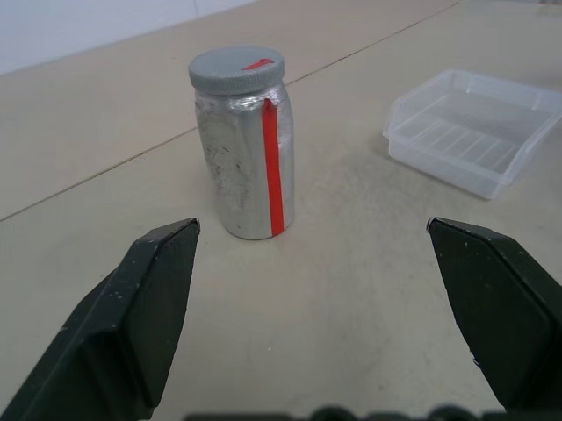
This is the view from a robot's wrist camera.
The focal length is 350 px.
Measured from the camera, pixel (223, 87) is 0.158 m away.
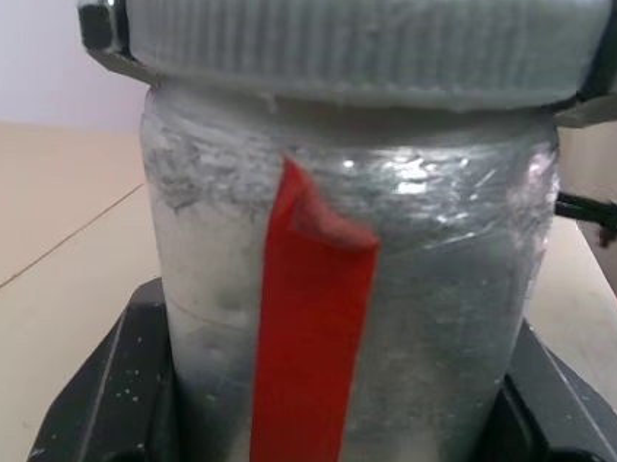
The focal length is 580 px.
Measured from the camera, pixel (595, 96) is 0.058 m away.
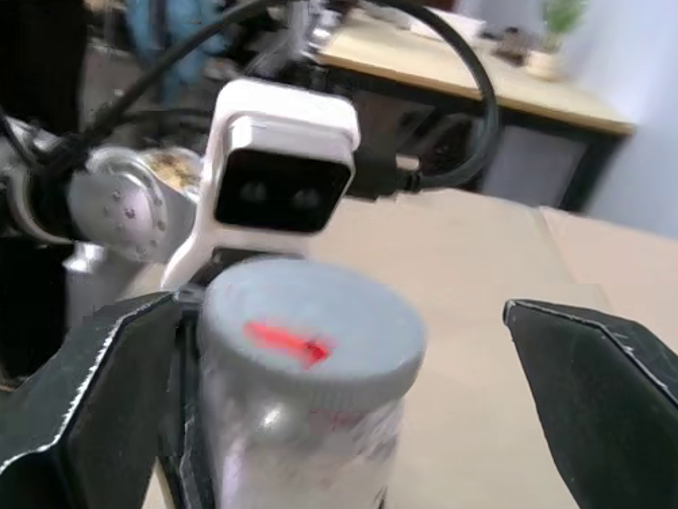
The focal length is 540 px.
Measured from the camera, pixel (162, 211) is 0.266 m away.
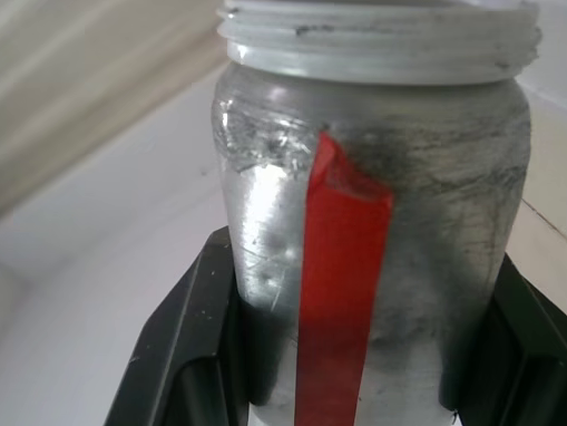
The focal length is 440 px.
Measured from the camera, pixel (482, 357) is 0.067 m away.
